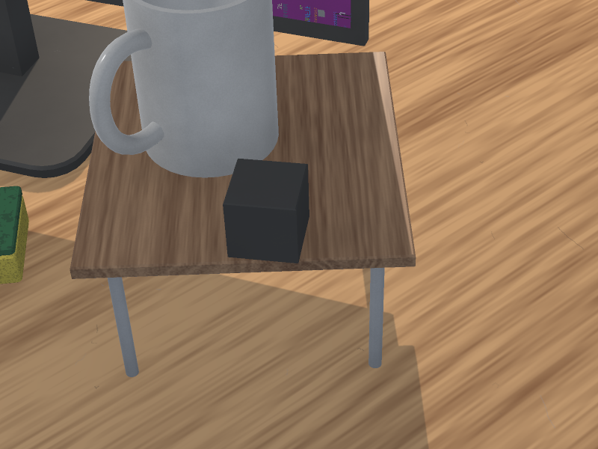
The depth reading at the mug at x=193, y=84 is 0.54 m.
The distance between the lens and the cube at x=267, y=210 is 0.51 m.
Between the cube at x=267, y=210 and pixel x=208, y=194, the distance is 0.07 m.
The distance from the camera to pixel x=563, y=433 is 0.57 m.
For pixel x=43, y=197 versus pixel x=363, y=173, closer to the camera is pixel x=363, y=173.
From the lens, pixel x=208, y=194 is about 0.57 m away.
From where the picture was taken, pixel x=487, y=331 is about 0.63 m away.
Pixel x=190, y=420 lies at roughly 0.59 m from the camera.
